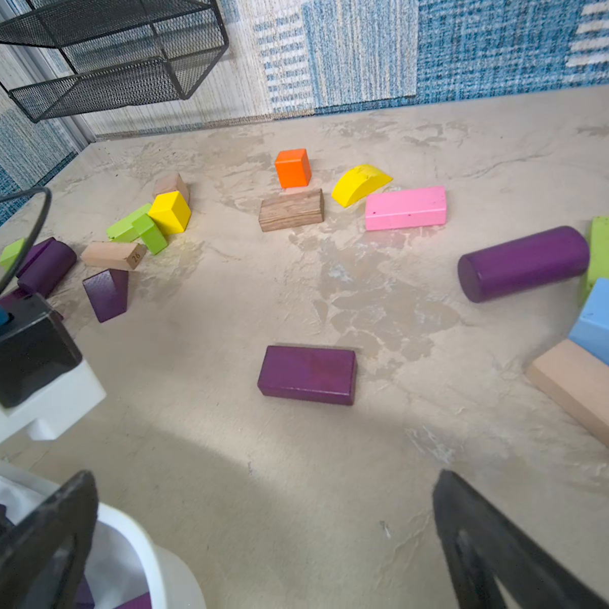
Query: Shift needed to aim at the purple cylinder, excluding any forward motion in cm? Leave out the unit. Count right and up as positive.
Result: 15.0, 1.7
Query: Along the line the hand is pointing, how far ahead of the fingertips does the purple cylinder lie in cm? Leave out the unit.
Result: 12.8
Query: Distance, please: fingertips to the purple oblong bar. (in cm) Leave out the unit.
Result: 12.2
